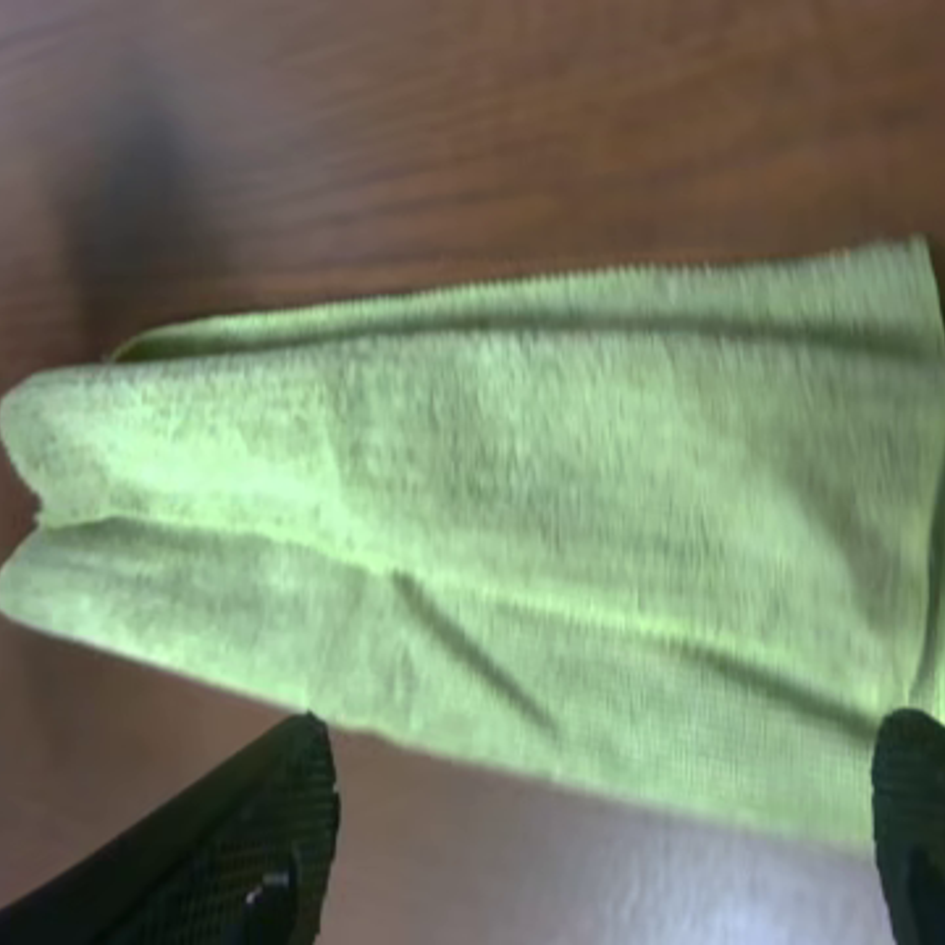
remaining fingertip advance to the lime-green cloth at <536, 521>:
11cm
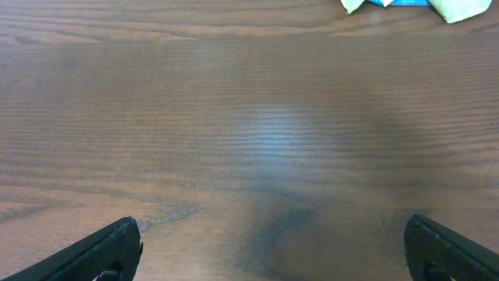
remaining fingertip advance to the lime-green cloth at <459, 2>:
23cm
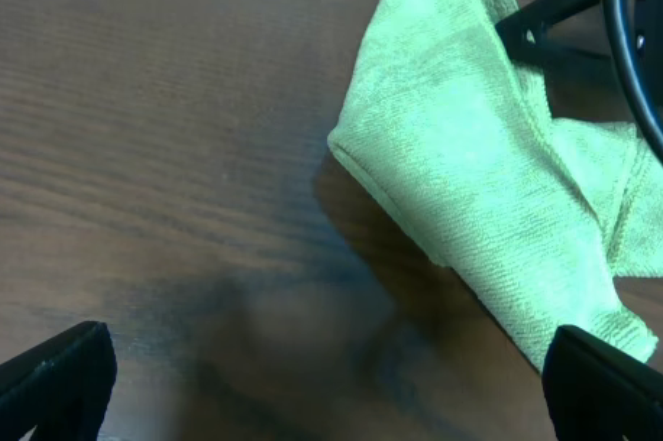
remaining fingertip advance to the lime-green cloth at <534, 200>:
9cm
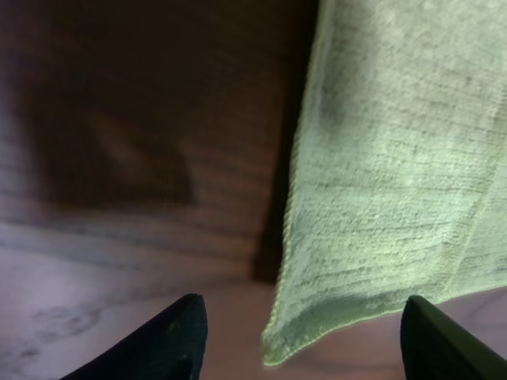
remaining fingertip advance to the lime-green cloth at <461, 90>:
11cm
